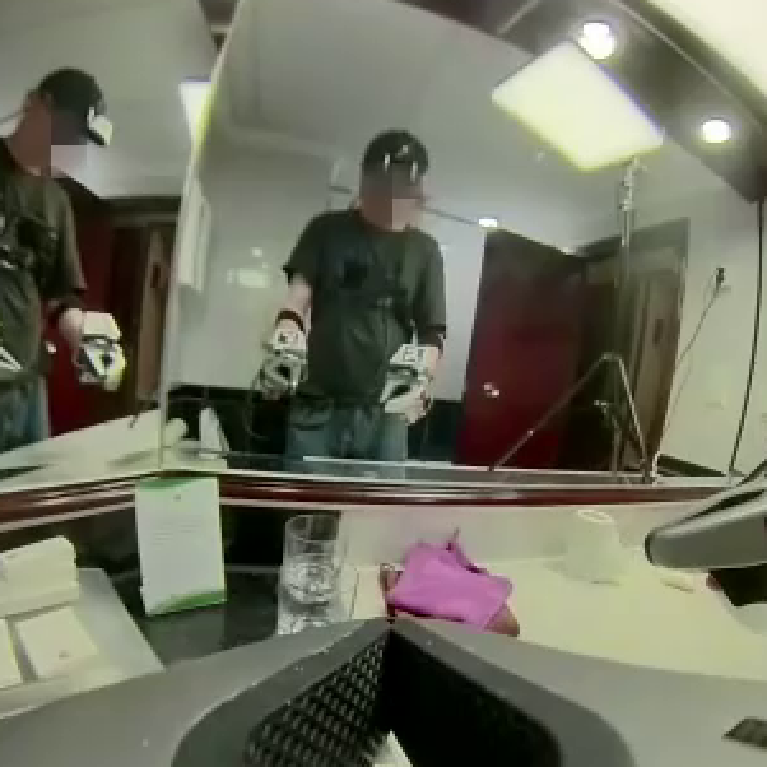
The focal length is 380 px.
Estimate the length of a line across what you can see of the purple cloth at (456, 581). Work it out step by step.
True size ≈ 14.5 cm
Edge pixels: (403, 571), (511, 592)
Apparent size = sqrt((511 - 403)^2 + (592 - 571)^2) = 110 px
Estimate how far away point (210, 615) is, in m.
0.379
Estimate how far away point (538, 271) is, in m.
1.993
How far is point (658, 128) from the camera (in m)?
0.733
